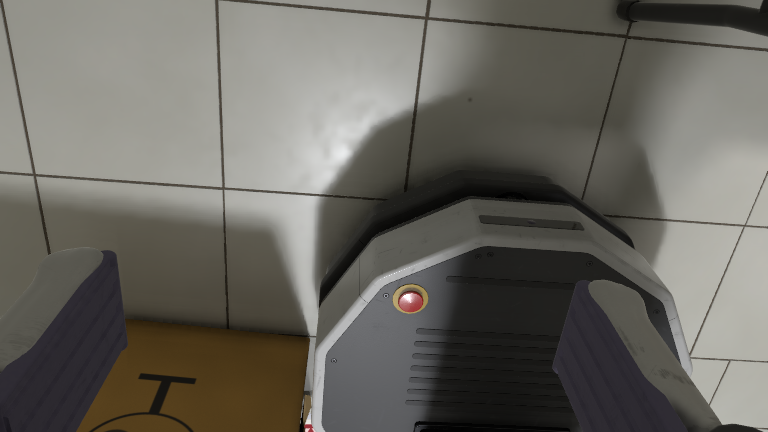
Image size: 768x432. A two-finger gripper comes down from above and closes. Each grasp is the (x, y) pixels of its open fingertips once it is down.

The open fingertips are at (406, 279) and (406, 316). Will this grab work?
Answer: Yes

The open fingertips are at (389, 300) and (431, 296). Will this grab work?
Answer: Yes

